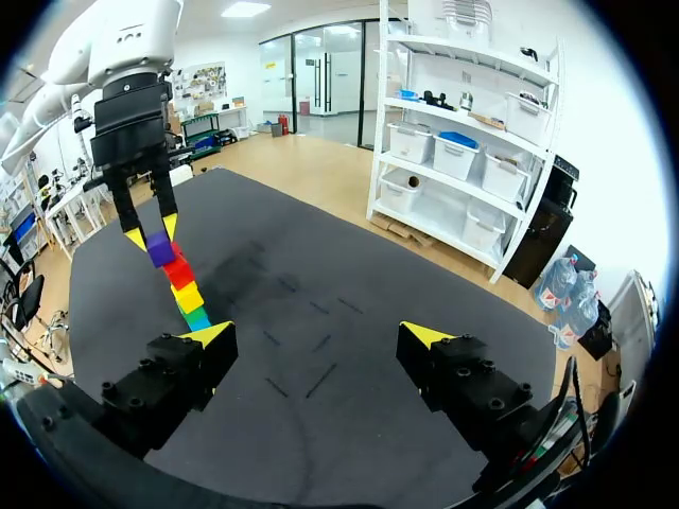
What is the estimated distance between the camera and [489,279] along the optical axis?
4.168ft

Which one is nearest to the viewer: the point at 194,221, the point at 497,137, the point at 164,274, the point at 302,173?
the point at 164,274

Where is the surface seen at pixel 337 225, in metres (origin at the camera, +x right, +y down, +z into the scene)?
(0.026, -0.049, 0.492)

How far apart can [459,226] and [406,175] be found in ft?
1.80

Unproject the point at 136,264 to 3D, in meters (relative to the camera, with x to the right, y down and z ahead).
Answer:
(-0.436, 0.039, 0.380)

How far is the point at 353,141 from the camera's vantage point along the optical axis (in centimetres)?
332.4

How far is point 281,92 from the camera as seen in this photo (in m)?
3.39

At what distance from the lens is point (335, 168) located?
2.58 meters

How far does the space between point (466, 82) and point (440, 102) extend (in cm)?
34.8

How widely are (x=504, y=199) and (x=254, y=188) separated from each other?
1335 millimetres

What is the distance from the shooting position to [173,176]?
202.0 centimetres

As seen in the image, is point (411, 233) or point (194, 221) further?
point (411, 233)

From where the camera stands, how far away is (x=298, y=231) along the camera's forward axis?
1.552 feet

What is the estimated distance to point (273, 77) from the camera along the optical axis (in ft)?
10.65

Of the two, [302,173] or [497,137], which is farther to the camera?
[302,173]

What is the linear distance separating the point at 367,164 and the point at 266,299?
2.69 metres

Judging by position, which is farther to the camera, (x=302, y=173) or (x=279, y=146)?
(x=279, y=146)

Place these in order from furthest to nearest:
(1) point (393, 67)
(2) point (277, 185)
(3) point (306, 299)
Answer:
(2) point (277, 185) → (1) point (393, 67) → (3) point (306, 299)

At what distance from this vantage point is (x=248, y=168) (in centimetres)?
261.1

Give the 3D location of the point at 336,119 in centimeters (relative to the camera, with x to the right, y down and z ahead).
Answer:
(18.3, -214.4, 331.5)

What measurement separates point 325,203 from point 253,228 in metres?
1.55

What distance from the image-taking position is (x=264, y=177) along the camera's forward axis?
2378 millimetres

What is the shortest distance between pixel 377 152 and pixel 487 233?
0.94 metres
